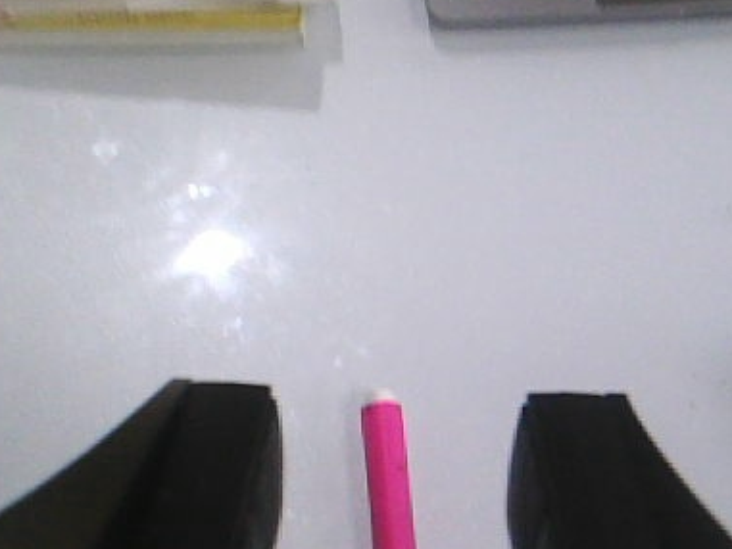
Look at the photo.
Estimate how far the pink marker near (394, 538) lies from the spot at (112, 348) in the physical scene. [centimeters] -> 14 centimeters
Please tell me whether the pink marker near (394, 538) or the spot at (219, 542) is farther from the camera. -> the pink marker near (394, 538)
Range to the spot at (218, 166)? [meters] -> 0.42 meters
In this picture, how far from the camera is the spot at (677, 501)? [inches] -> 4 inches
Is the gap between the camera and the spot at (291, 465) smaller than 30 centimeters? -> no
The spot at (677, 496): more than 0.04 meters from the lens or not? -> yes
